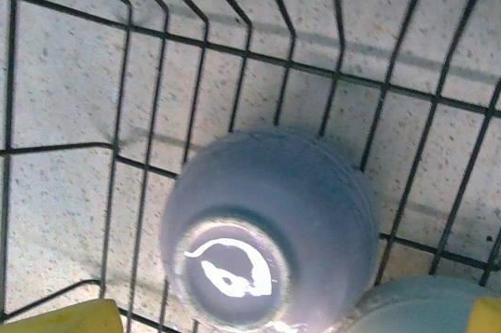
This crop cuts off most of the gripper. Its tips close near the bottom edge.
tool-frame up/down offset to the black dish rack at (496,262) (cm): down by 6
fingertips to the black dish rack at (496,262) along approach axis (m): 0.10
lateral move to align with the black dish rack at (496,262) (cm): right by 12
